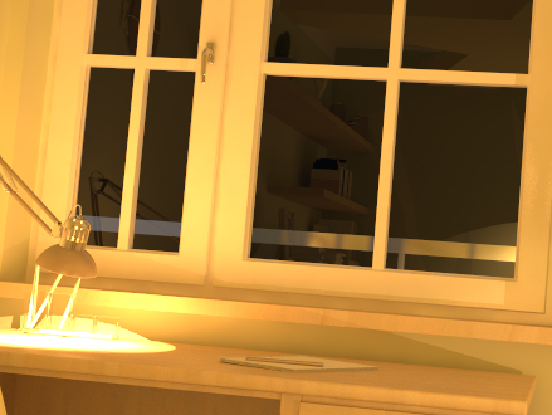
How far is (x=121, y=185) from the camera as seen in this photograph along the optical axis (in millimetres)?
3193

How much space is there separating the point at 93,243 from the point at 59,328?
1.28ft

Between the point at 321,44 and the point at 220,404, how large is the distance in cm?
101

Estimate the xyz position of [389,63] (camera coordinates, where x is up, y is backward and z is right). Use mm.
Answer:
(391, -3008, 307)

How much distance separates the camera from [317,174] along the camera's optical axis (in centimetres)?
305

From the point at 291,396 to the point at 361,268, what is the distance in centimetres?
86

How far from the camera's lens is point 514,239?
2.90m

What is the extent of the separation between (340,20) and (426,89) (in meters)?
0.31

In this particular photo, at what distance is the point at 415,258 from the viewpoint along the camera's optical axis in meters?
2.96

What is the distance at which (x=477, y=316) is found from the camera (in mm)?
2903

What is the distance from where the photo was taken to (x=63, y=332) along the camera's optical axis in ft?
9.32

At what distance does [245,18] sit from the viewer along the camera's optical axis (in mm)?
3109

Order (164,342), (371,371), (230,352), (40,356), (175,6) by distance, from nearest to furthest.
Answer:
1. (40,356)
2. (371,371)
3. (230,352)
4. (164,342)
5. (175,6)

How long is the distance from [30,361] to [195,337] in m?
0.71

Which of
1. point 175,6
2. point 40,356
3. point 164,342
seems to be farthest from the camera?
point 175,6

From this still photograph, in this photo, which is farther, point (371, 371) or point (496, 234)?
point (496, 234)

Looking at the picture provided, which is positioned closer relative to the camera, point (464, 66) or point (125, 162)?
point (464, 66)

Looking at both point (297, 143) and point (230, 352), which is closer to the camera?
point (230, 352)

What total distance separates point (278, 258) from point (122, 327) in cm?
45

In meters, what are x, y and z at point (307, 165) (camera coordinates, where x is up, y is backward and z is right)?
(0.12, -3.06, 0.09)

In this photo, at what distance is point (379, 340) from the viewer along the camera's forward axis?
282 centimetres

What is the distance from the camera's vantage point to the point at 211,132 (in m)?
3.11

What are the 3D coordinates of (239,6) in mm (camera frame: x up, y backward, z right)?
(558, -3117, -100)
